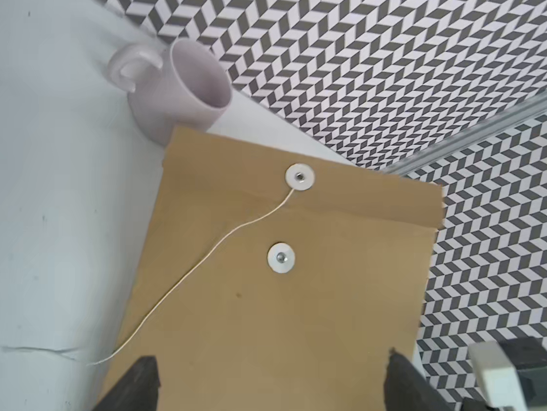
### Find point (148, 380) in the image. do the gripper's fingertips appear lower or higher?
Higher.

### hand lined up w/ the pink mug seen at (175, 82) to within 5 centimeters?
No.

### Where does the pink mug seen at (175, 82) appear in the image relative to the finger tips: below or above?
Above.

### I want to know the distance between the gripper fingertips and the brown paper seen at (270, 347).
19.5 centimeters.

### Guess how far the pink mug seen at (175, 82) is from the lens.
35.7 centimeters.

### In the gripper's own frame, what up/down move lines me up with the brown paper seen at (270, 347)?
15.3 centimeters down.

